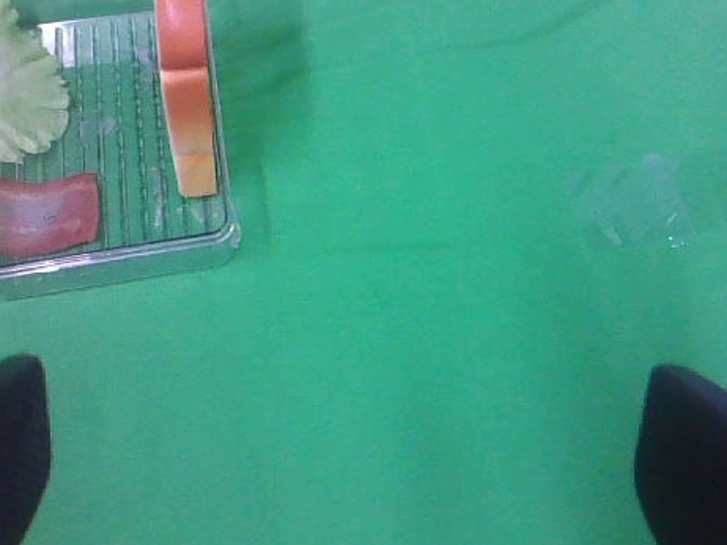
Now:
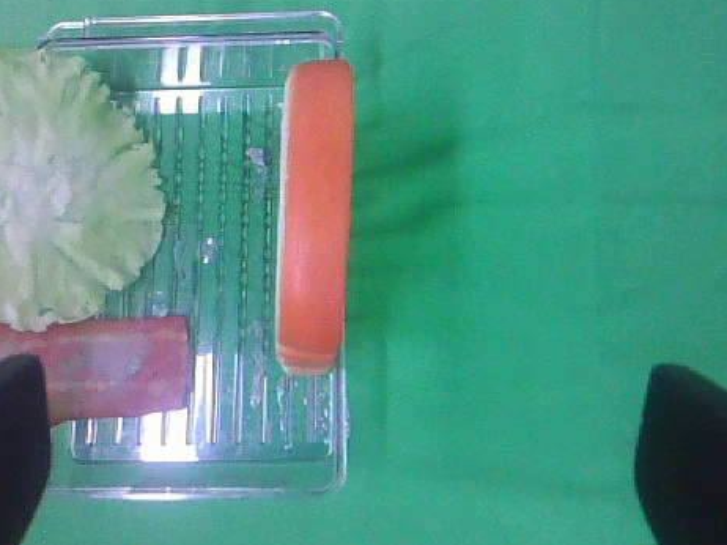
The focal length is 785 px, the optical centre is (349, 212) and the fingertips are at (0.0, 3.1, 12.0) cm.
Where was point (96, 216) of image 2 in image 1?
[12, 98]
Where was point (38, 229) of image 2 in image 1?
out of view
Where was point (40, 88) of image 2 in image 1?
out of view
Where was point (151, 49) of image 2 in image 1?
out of view
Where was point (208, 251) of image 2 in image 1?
[108, 127]
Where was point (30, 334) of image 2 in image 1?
out of view
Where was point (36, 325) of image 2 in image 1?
out of view
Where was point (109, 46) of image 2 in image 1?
out of view
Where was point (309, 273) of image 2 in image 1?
[179, 6]
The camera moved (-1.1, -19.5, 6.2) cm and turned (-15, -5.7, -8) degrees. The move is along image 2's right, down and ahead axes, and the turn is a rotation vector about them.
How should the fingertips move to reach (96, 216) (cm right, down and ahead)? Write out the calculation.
In image 1: (12, 98)
Lens distortion: small
With the camera's turn undone = (12, 98) rotated by (15, 5.7, 8) degrees = (112, -160)
Disparity in y = -160 - 216 = -376 px
Pixels from centre = -160 - 212 = -372 px
Depth = (focal length * move down - pixels from centre * move ahead) / disparity = (785 * (-19.5) - (-372) * 6.2) / (-376) = (-15307.5 - (-2306.4)) / (-376) = -13001.1 / (-376) = 34.6 cm
Right of the camera = (x - centre x) * depth / focal length = (96 - 349) * 34.6 / 785 = -11.2 cm
Down from the camera = (y - centre y) * depth / focal length = (216 - 212) * 34.6 / 785 = 0.2 cm
From the fingertips = (right, down, depth) - fingertips = (-11.2, 0.2, 34.6) - (0.0, 3.1, 12.0) = (-11.2, -2.9, 22.6) cm
Between the fingers? no
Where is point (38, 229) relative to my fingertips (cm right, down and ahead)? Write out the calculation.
In image 1: out of view, so can't triangulate
Depth by eye ~ 32.3 cm
Right of the camera = (x - centre x) * depth / focal length = (38 - 349) * 32.3 / 785 = -12.8 cm
Down from the camera = (y - centre y) * depth / focal length = (229 - 212) * 32.3 / 785 = 0.7 cm
From the fingertips = (right, down, depth) - fingertips = (-12.8, 0.7, 32.3) - (0.0, 3.1, 12.0) = (-12.8, -2.4, 20.3) cm
Between the fingers? no
